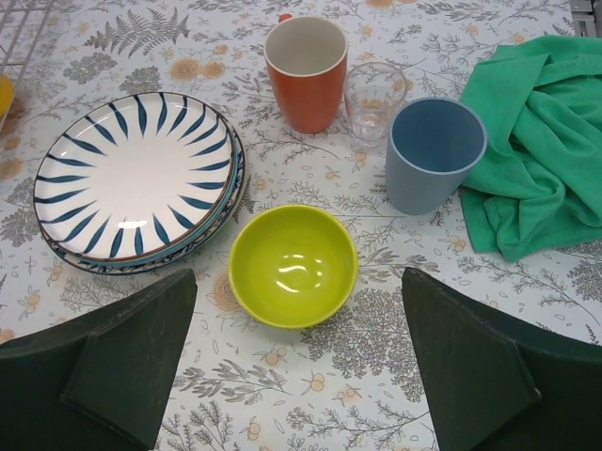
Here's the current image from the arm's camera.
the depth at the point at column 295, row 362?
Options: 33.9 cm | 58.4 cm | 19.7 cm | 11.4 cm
33.9 cm
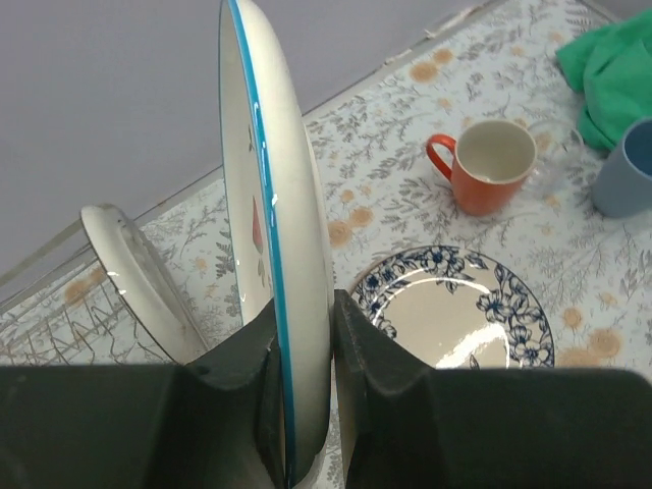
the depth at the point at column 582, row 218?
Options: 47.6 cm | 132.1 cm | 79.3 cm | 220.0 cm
47.6 cm
